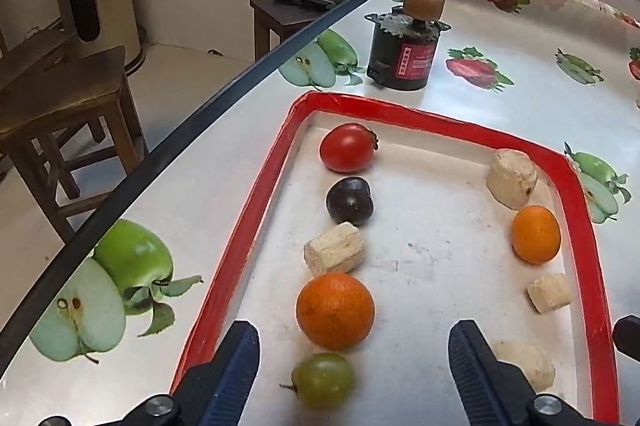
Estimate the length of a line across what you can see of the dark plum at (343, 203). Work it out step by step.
True size: about 2.6 cm
Edges: (326, 208), (371, 197)
Apparent size = sqrt((371 - 326)^2 + (208 - 197)^2) = 46 px
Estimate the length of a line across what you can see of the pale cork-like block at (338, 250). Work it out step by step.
True size: about 3.2 cm
Edges: (307, 266), (363, 238)
Apparent size = sqrt((363 - 307)^2 + (266 - 238)^2) = 63 px
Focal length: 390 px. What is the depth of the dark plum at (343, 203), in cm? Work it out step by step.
Distance from the camera = focal length * true size / apparent size = 390 * 2.6 / 46 = 22.0 cm
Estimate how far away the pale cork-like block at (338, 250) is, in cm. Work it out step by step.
Distance from the camera = focal length * true size / apparent size = 390 * 3.2 / 63 = 19.8 cm
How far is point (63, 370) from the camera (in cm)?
14.6
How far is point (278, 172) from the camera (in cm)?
23.0
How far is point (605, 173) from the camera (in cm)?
30.7
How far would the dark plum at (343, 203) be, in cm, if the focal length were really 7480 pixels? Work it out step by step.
Distance from the camera = focal length * true size / apparent size = 7480 * 2.6 / 46 = 422.8 cm
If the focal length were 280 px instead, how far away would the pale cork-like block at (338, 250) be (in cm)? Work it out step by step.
Distance from the camera = focal length * true size / apparent size = 280 * 3.2 / 63 = 14.2 cm
